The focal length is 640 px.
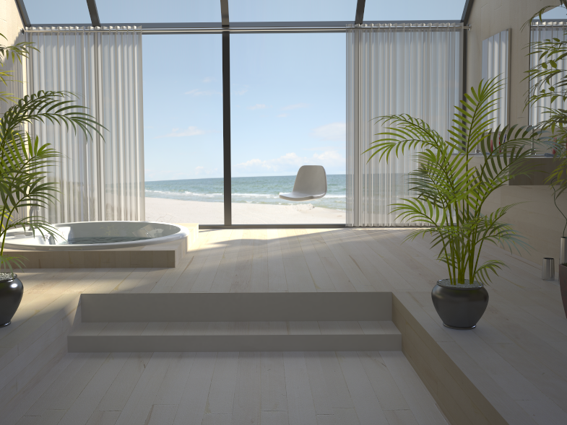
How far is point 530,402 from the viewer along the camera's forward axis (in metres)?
2.18

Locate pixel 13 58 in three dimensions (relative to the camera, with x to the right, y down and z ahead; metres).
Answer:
(-1.86, -1.06, 4.29)

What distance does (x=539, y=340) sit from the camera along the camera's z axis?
2874mm

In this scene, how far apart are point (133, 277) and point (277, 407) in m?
1.78

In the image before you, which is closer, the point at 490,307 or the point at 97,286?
the point at 490,307

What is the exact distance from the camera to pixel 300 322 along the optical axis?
149 inches

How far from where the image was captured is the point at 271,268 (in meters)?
4.52

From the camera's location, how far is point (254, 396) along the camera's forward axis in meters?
2.91

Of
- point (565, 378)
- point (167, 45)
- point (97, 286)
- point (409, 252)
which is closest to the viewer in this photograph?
point (565, 378)

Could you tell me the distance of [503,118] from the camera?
18.3 ft

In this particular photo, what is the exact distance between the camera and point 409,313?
334 centimetres

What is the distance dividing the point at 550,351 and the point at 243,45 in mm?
14900

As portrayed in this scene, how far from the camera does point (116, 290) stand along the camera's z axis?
3841 mm

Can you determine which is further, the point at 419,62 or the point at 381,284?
the point at 419,62

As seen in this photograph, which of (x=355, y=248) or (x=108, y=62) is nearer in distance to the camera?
(x=355, y=248)

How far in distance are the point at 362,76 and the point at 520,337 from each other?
4.11 m

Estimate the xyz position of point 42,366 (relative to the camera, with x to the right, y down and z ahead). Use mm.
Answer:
(-1174, 748, 3100)

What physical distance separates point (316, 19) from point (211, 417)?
15105 mm

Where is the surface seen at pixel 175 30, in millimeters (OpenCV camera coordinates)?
(-1093, -1850, 6395)

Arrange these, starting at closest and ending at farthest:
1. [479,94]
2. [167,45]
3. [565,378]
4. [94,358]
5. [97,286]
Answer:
[565,378] < [479,94] < [94,358] < [97,286] < [167,45]

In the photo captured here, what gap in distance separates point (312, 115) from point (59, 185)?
35.8 ft

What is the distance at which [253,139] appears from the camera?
16871 mm

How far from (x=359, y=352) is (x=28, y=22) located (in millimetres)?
5019
